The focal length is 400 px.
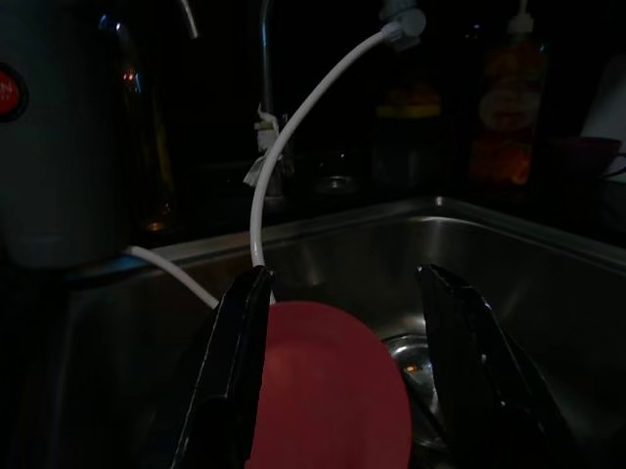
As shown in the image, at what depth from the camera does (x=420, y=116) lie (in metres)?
0.581

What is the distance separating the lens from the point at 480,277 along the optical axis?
54.3cm

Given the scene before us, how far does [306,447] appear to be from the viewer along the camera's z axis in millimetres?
334

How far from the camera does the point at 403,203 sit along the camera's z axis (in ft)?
1.940

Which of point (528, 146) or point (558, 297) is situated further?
point (528, 146)

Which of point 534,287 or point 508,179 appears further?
point 508,179

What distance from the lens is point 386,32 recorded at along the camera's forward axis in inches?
16.72

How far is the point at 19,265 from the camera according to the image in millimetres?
360

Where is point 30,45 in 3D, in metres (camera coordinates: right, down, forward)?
(-0.212, -0.138, 0.301)

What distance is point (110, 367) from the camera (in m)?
0.355

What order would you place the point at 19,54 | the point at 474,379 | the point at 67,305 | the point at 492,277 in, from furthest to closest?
the point at 492,277 → the point at 67,305 → the point at 19,54 → the point at 474,379

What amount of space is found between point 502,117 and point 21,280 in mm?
608

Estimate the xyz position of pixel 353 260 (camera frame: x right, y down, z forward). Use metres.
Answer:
(0.051, 0.040, 0.529)

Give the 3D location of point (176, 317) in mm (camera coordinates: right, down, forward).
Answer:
(-146, 92, 421)

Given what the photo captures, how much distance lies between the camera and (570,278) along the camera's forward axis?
1.468ft

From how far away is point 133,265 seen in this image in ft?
1.383

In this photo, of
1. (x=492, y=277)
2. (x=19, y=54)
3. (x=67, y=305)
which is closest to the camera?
(x=19, y=54)

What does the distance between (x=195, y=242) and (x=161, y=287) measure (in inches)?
2.48

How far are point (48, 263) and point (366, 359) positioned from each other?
29.9 centimetres

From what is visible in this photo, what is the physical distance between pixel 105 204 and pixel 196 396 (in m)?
0.358

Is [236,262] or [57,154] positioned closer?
[57,154]

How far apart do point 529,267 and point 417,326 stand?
16.6cm

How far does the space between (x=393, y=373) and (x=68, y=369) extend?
26.5cm
